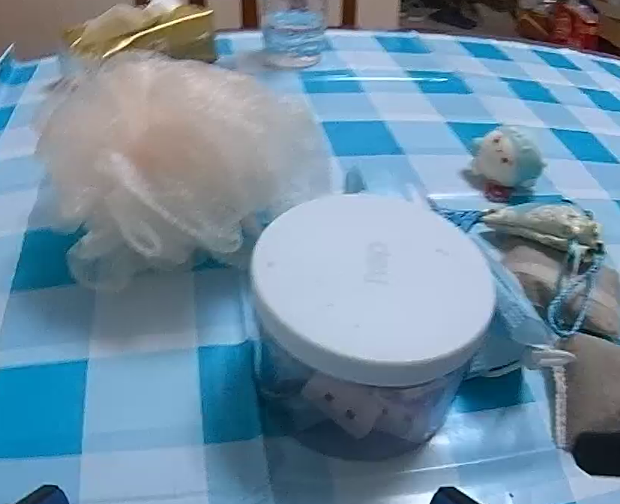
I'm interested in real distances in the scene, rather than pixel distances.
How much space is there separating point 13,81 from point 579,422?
608mm

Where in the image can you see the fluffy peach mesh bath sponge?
(166,154)

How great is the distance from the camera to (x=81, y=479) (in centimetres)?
21.4

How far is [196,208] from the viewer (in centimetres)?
25.5

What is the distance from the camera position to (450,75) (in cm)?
56.9

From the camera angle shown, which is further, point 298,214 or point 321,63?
point 321,63

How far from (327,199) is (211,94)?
0.079 metres

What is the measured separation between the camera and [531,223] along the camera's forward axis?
33.3 cm

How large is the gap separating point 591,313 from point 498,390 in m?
0.078

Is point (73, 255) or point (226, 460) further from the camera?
point (73, 255)

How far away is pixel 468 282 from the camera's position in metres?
0.220

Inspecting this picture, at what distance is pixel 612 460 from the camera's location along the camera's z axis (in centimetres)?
17.0

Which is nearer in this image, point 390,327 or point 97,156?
point 390,327

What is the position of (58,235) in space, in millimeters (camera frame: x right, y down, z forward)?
(-161, -15, 338)

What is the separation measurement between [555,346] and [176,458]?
0.659 ft

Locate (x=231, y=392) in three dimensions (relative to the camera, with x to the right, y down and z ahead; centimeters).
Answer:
(-3.7, 6.6, 25.5)

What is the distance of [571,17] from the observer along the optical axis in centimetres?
290.3

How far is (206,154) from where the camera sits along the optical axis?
255 mm
